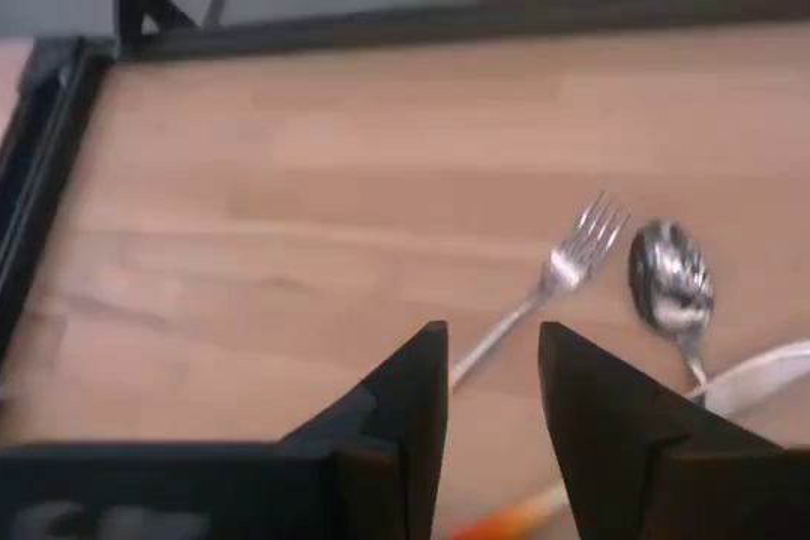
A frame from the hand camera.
[request] Up or down, going by the wrist camera, to point the end effector at the knife near column 767, row 368?
[reply] down
[request] Test item: indicate whether the fork near column 551, row 285 is located left or right of the gripper.
[reply] right
[request] how far is the spoon near column 666, row 282 off the gripper centerline, left or right? No need to be exact.
[reply] 99 millimetres to the right
[request] What distance along the pointing axis separates the jaws from the fork near column 551, row 285? No need to be exact.
[reply] ~169 millimetres
[request] From the wrist camera, does the knife near column 767, row 368 show up left or right of the gripper?
[reply] right
